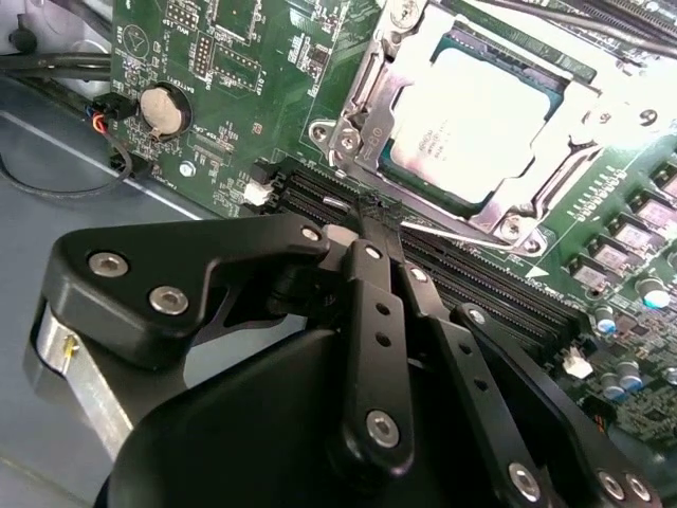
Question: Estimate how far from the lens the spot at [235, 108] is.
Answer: That's 171 mm.

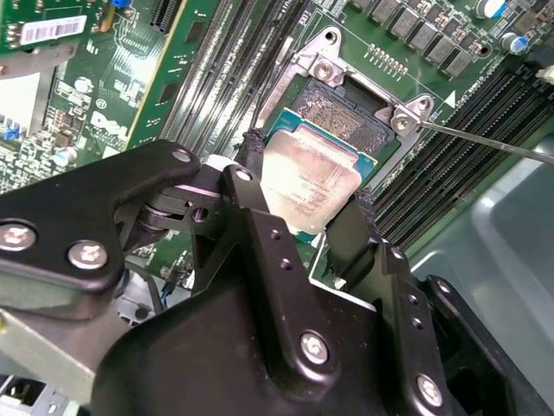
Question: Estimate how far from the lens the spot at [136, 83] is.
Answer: That's 171 mm.

